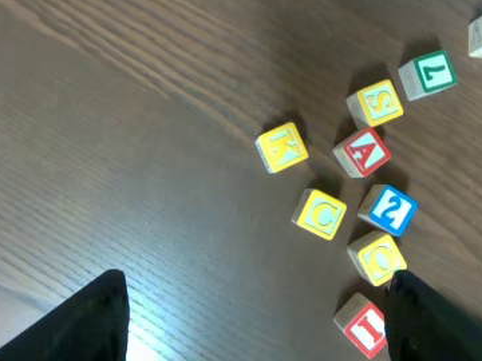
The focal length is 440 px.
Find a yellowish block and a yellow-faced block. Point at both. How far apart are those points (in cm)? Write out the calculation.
Yellowish block: at (374, 250), depth ≈ 32.7 cm
Yellow-faced block: at (281, 147), depth ≈ 32.9 cm
Gap in the image plane ≈ 10.4 cm
Depth gap = 32.9 - 32.7 = 0.2 cm
Total distance = √(gap in the image plane² + depth gap²) = √(10.4² + 0.2²) = 10.4 cm
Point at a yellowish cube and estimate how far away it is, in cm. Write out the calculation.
Pixel: (374, 102)
Opposite edges: (352, 114), (397, 95)
Apparent size = √((397 - 352)² + (114 - 95)²) = 49 px
True size ≈ 3.7 cm
Distance from the camera = focal length × true size / apparent size = 440 × 3.7 / 49 = 33.2 cm
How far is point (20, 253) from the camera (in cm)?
33.6
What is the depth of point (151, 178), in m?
0.349
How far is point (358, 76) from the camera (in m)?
0.371
